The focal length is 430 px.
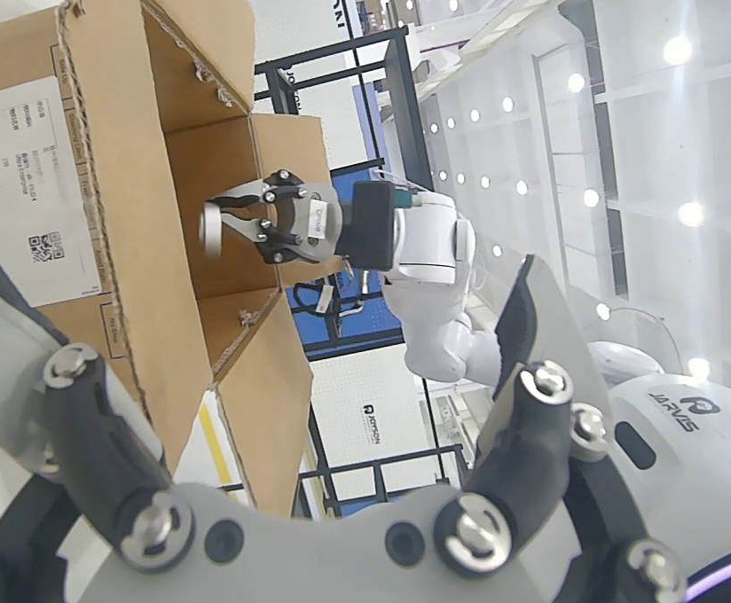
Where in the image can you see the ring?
[213,230]

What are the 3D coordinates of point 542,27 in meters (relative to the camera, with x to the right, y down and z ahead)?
(2.188, -3.327, 4.936)

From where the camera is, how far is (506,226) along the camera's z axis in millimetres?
6652

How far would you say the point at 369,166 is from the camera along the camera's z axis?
3.110 m

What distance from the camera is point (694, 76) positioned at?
3898 mm

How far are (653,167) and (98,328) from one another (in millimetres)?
5540

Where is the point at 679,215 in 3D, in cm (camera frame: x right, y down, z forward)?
(319.8, -87.8, 447.8)

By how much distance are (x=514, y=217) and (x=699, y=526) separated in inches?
257.19

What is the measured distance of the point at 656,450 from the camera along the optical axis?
467 millimetres

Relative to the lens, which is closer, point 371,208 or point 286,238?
point 371,208

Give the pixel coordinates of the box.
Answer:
(113,158)

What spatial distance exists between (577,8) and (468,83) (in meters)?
2.011

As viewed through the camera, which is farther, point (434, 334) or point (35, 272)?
point (434, 334)

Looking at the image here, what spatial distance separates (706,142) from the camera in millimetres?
4029

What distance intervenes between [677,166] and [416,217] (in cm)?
510.7

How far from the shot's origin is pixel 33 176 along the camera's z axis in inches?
8.44

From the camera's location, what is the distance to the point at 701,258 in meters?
4.477

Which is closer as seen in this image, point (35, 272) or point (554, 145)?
point (35, 272)

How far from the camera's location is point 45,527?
7.5 cm
